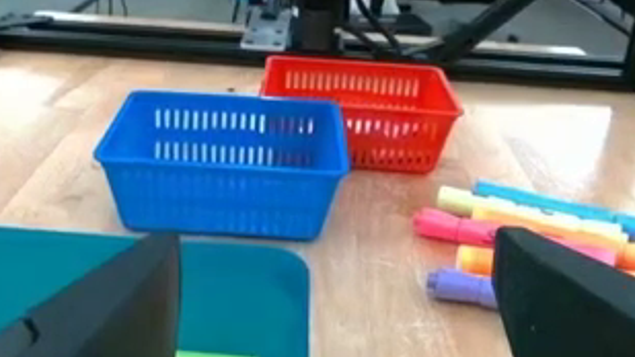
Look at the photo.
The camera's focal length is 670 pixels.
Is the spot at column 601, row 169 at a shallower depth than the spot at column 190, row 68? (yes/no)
Yes.
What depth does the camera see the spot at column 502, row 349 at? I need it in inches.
14.1
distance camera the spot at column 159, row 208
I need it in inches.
16.6
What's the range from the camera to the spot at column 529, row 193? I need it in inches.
19.0
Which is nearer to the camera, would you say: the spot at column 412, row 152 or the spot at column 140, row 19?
spot at column 412, row 152
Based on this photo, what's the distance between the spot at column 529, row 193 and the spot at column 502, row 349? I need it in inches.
6.1
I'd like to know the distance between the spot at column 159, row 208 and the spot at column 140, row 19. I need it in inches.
19.1
